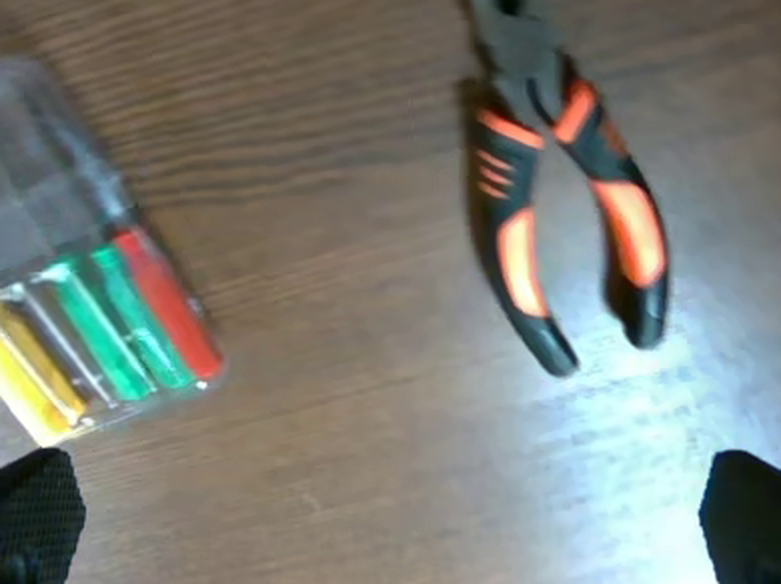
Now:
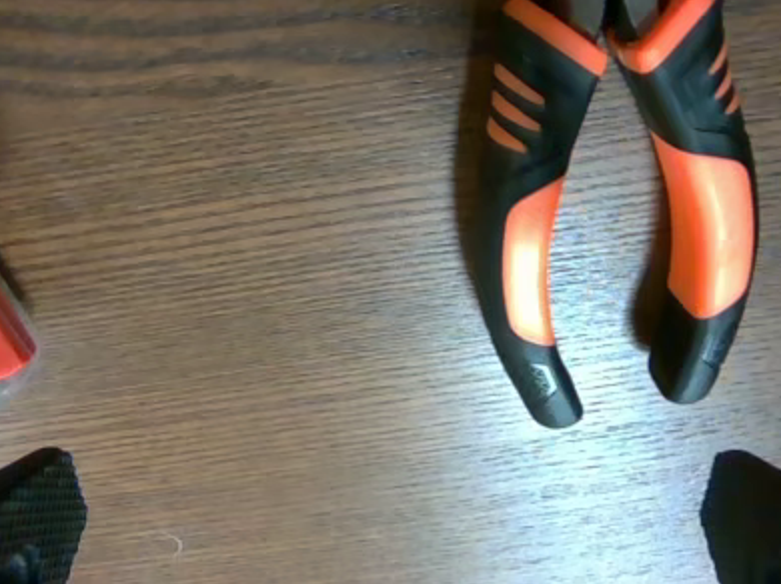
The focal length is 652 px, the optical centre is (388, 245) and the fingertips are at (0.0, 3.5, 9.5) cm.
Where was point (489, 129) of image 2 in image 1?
[483, 188]
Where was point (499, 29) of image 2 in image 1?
[475, 130]
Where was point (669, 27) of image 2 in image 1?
[572, 113]
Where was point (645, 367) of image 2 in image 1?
[622, 332]
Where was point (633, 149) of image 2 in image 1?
[580, 188]
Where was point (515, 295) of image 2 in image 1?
[515, 287]
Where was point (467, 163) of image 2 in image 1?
[476, 211]
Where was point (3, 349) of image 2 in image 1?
[211, 356]
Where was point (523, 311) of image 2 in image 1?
[523, 295]
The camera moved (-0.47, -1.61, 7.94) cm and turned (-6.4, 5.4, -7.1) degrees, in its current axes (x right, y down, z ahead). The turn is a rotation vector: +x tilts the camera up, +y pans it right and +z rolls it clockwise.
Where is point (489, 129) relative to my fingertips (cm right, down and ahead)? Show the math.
Match in image 1: (483, 188)
Lens distortion: small
With the camera's turn undone = (483, 188) rotated by (6.4, -5.4, 7.1) degrees = (433, 123)
Parallax in x = 433 - 489 = -56 px
Pixels from centre = 433 - 388 = 45 px
Depth = (focal length · move right - pixels from centre · move ahead) / parallax = (652 · (-0.47) - 45 · 7.94) / (-56) = (-306.44 - 357.3) / (-56) = -663.74 / (-56) = 11.9 cm
Right of the camera = (x - centre x) · depth / focal length = (489 - 388) · 11.9 / 652 = 1.8 cm
Down from the camera = (y - centre y) · depth / focal length = (129 - 245) · 11.9 / 652 = -2.1 cm
Offset = (right, down, depth) - fingertips = (1.8, -2.1, 11.9) - (0.0, 3.5, 9.5) = (1.8, -5.6, 2.4) cm
Between the fingers? no
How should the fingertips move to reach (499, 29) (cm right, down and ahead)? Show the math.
Match in image 1: (475, 130)
Lens distortion: small
With the camera's turn undone = (475, 130) rotated by (6.4, -5.4, 7.1) degrees = (433, 63)
Parallax in x = 433 - 499 = -66 px
Pixels from centre = 433 - 388 = 45 px
Depth = (focal length · move right - pixels from centre · move ahead) / parallax = (652 · (-0.47) - 45 · 7.94) / (-66) = (-306.44 - 357.3) / (-66) = -663.74 / (-66) = 10.1 cm
Right of the camera = (x - centre x) · depth / focal length = (499 - 388) · 10.1 / 652 = 1.7 cm
Down from the camera = (y - centre y) · depth / focal length = (29 - 245) · 10.1 / 652 = -3.3 cm
Offset = (right, down, depth) - fingertips = (1.7, -3.3, 10.1) - (0.0, 3.5, 9.5) = (1.7, -6.8, 0.6) cm
Between the fingers? no
